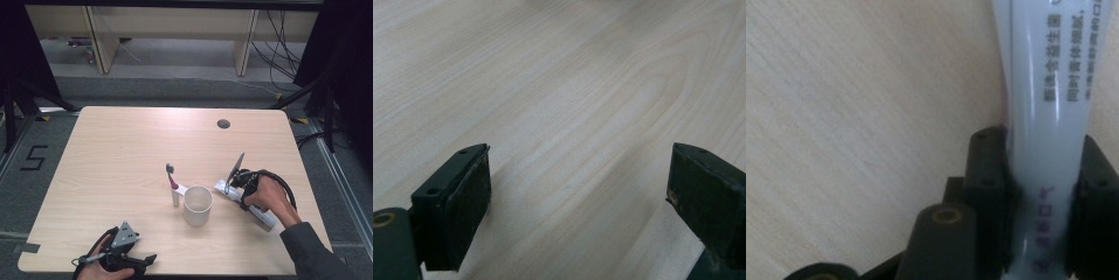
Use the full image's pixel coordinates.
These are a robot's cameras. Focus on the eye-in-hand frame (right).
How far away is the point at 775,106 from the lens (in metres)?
0.118

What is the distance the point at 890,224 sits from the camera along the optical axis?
0.416 feet

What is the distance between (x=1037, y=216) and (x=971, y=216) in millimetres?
16

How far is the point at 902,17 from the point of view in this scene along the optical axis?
0.336ft

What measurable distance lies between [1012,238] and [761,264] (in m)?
0.101

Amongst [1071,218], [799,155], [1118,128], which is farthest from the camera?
[799,155]

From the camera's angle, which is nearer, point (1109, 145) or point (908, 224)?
point (1109, 145)

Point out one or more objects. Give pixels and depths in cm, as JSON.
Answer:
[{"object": "white toothpaste tube", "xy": [1047, 56], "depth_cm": 6.5}]

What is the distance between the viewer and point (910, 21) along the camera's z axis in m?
0.102

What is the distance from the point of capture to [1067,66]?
0.214 feet

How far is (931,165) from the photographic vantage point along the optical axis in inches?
4.59

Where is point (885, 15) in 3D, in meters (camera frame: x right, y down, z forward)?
(-0.013, -0.034, 0.103)

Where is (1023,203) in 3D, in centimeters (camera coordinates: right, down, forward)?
(1.9, 1.3, 7.6)

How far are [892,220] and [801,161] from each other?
3.4 cm

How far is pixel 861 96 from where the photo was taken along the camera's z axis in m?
0.112

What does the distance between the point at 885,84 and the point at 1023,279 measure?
6.5cm

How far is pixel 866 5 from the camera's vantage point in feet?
0.338

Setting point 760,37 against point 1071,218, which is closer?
point 1071,218
